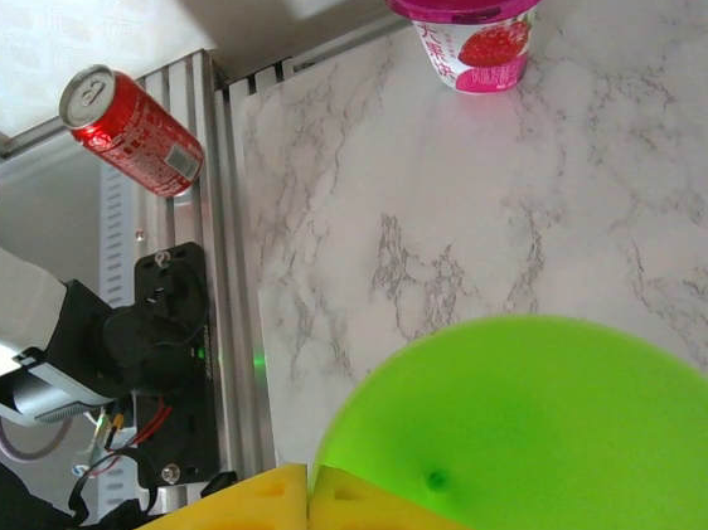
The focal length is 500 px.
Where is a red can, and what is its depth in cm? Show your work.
Location: (132, 115)
Edge pixels: (105, 160), (158, 103)
Apparent span = √((158 - 105)² + (160 - 103)²) = 78 px
Physical span ≈ 6.2 cm
Depth = focal length · physical span / apparent span = 500 · 6.2 / 78 = 39.7 cm
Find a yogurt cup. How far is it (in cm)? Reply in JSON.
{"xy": [476, 39], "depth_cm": 30.6}
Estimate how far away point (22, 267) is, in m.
0.269
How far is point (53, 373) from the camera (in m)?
0.268
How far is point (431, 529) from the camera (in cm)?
6.8
